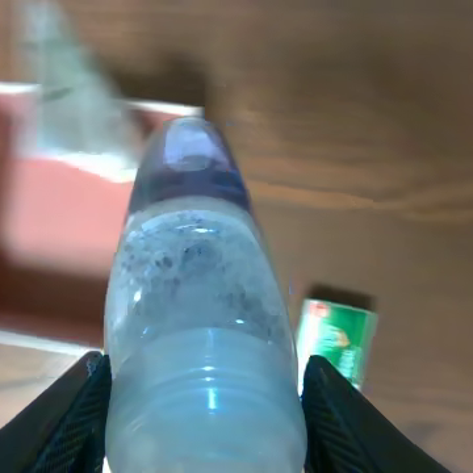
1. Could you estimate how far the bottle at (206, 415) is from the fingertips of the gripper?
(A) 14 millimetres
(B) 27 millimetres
B
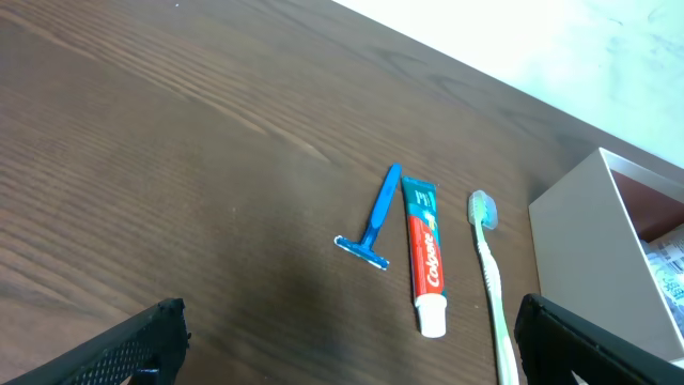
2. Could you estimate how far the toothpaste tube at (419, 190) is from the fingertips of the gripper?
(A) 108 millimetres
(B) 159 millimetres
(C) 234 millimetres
C
